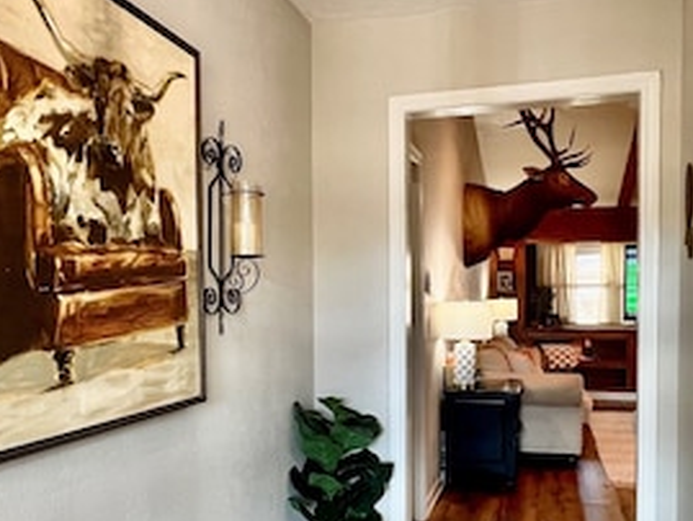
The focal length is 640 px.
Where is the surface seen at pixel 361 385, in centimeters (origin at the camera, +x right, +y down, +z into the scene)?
(8, 56, 271)

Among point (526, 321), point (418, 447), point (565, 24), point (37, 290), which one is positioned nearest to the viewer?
point (37, 290)

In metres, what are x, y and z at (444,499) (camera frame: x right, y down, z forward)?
(0.69, 1.65, 4.16)

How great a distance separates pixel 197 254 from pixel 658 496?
1960 mm

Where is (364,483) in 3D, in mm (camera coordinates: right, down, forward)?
(81, 891, 2431)

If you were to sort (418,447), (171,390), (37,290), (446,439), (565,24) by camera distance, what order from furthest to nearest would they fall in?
(446,439) → (418,447) → (565,24) → (171,390) → (37,290)

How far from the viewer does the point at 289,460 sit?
2484 millimetres

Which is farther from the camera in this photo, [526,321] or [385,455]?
[526,321]

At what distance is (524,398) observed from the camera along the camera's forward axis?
482 centimetres

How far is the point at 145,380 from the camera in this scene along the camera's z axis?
1.58 metres

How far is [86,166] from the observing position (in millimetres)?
1413

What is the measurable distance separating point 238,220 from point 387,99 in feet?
3.51

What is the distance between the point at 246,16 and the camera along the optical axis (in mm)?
2299

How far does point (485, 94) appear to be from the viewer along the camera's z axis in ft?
8.56

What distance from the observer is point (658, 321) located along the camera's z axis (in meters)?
2.37

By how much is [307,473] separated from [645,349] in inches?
55.8

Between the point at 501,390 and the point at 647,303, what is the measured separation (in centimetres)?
218

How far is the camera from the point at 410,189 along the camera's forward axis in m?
3.57

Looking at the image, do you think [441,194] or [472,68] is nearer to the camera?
[472,68]

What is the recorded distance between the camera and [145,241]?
1595 millimetres

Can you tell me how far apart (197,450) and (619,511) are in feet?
10.1

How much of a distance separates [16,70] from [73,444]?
2.42 ft
